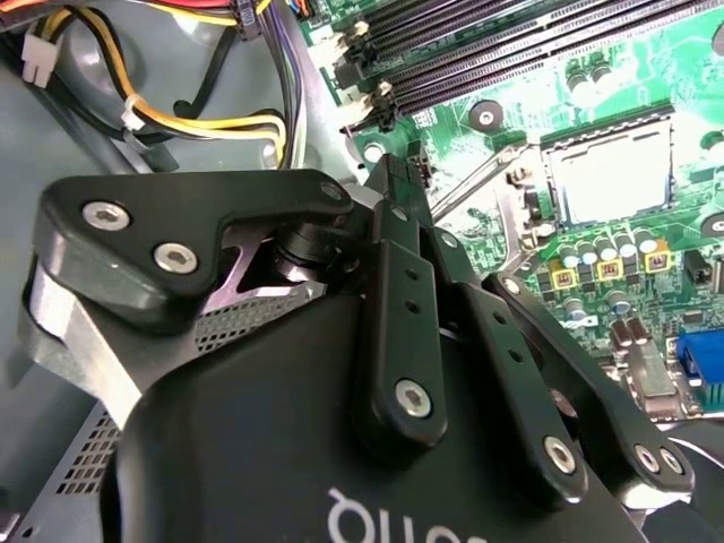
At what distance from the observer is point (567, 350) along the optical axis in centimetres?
11.2

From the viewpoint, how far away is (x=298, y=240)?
0.113 metres

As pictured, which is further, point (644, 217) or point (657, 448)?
point (644, 217)

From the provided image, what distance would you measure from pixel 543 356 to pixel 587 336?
0.468 ft

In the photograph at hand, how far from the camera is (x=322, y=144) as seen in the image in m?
0.191

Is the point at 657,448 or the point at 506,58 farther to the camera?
the point at 506,58

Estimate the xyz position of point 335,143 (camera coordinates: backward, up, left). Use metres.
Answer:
(-0.190, 0.054, 0.010)

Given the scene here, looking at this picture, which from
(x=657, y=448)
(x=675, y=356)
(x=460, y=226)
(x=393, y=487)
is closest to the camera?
(x=393, y=487)

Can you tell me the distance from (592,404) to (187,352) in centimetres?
8.7

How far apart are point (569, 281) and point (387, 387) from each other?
162 millimetres

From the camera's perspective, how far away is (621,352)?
0.226m

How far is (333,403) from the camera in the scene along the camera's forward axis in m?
0.069

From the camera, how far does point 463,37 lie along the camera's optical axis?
0.481 feet

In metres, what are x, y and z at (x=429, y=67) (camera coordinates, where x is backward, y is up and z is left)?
(-0.148, 0.067, -0.023)

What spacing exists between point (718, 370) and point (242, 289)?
224 millimetres

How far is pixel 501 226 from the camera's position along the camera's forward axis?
7.69 inches

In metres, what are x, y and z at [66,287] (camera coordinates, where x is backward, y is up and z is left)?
(-0.071, -0.003, 0.047)

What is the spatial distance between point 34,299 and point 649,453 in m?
0.122

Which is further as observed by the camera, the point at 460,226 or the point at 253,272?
the point at 460,226

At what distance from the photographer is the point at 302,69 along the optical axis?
156 mm

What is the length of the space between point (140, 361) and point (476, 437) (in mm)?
57

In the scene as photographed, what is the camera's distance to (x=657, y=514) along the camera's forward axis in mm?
168

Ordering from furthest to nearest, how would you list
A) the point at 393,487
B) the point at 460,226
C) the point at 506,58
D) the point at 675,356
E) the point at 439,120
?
the point at 675,356 > the point at 460,226 > the point at 439,120 > the point at 506,58 > the point at 393,487
